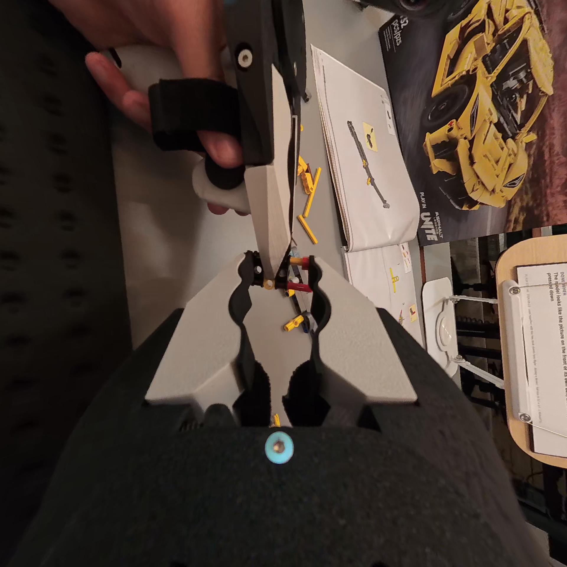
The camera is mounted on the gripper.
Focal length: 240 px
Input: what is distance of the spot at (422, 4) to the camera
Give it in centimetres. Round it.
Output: The distance between the lens and the spot at (422, 4) is 11 cm.
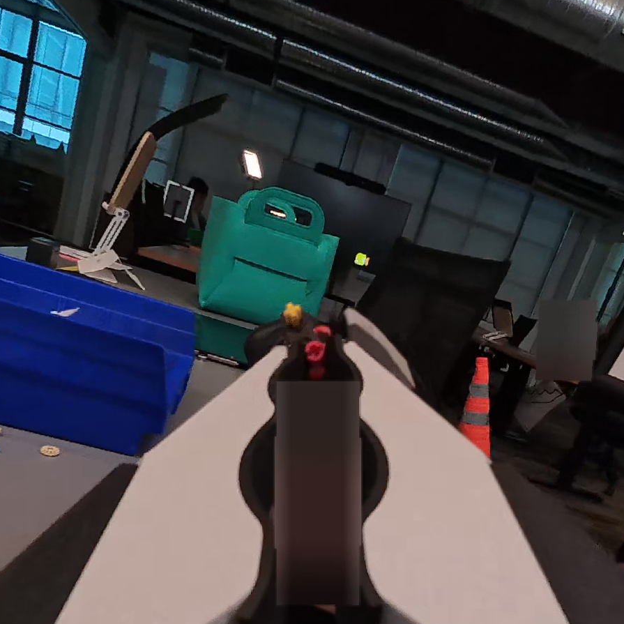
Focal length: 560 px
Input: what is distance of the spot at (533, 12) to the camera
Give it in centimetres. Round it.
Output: The distance between the lens and the spot at (533, 12) is 368 cm.
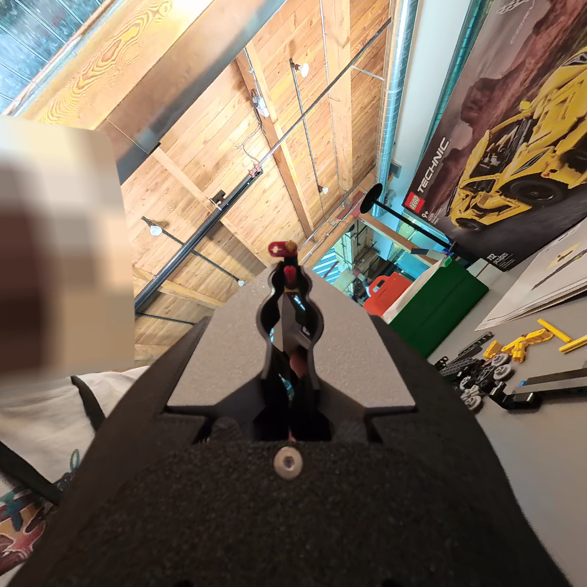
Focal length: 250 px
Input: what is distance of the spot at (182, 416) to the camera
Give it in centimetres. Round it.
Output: The distance between the lens and the spot at (182, 416) is 6 cm.
